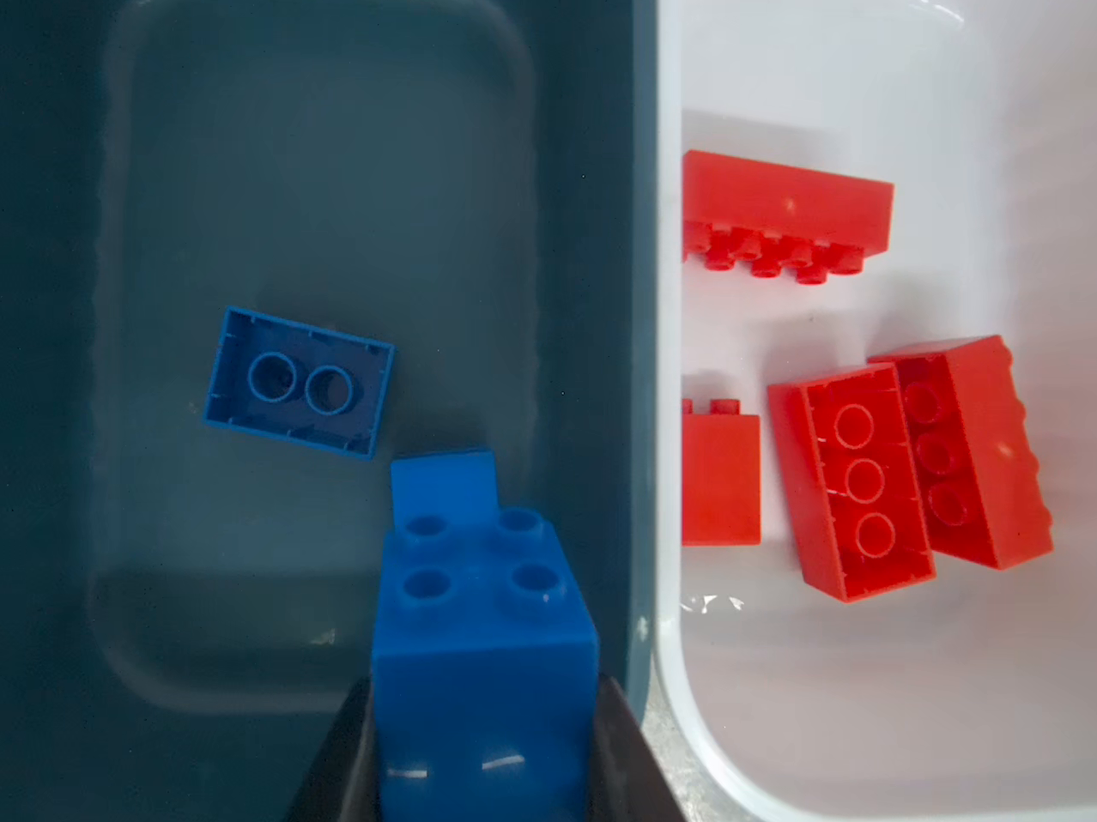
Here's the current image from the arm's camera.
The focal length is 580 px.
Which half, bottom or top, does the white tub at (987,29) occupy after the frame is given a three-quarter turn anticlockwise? bottom
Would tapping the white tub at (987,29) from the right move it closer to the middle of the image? yes
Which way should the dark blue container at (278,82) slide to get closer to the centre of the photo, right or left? right
